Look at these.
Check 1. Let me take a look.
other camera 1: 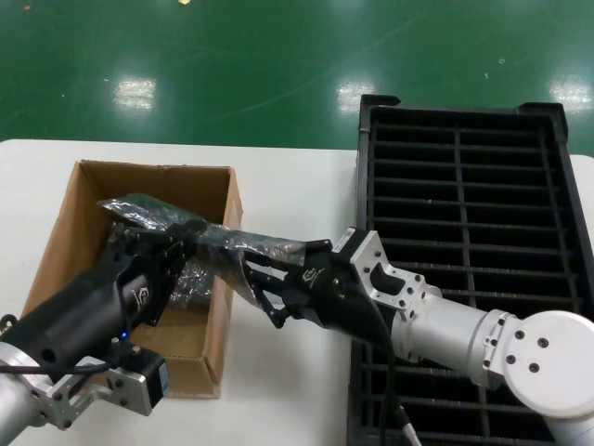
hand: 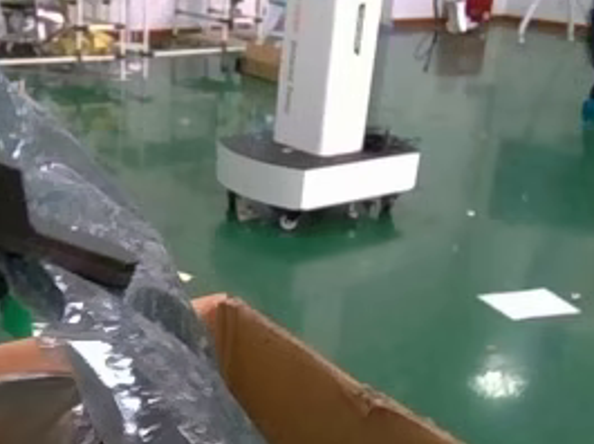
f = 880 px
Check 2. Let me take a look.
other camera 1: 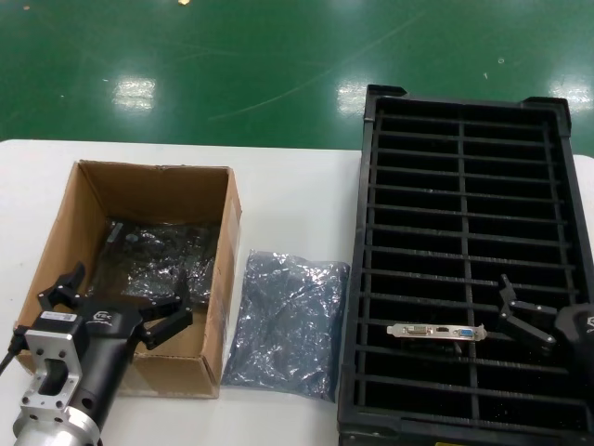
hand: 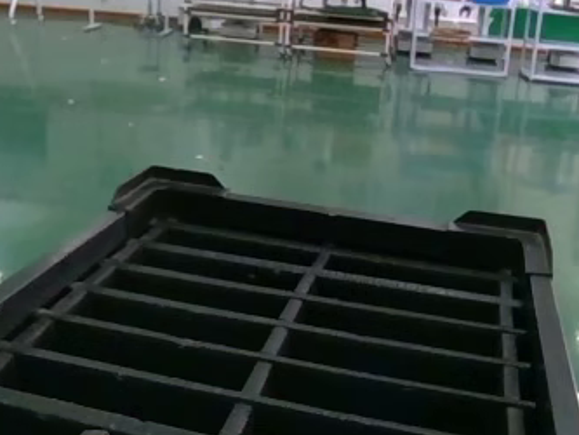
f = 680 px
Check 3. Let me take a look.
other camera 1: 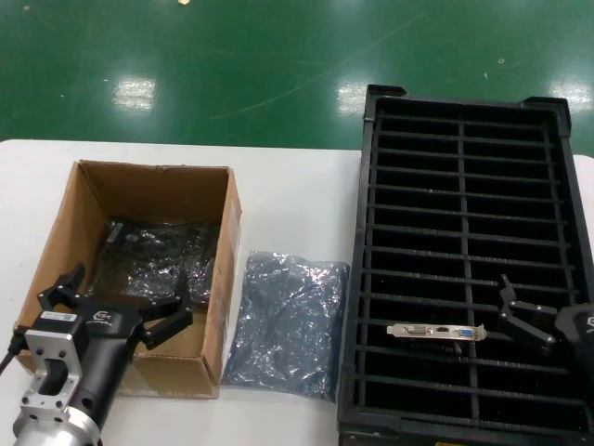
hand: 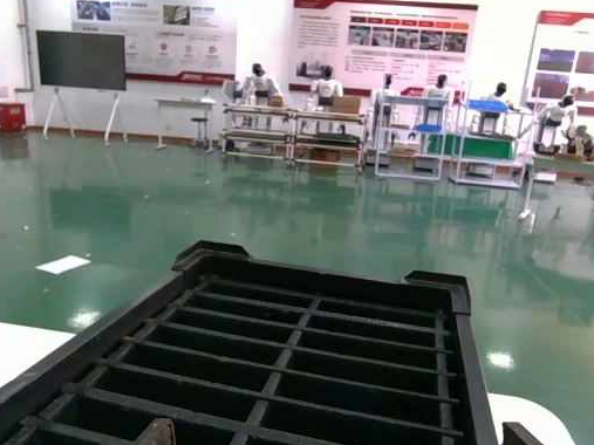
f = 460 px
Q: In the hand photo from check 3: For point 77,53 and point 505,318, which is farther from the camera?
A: point 77,53
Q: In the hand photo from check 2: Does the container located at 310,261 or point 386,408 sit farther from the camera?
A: container located at 310,261
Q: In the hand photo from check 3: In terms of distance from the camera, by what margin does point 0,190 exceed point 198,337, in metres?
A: 3.69
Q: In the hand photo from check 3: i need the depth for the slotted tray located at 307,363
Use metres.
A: 0.43
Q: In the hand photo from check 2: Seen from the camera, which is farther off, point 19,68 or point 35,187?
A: point 19,68
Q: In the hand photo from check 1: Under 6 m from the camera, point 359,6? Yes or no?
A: Yes
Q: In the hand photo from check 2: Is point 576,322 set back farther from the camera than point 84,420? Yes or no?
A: Yes
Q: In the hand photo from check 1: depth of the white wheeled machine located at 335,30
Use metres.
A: 3.06
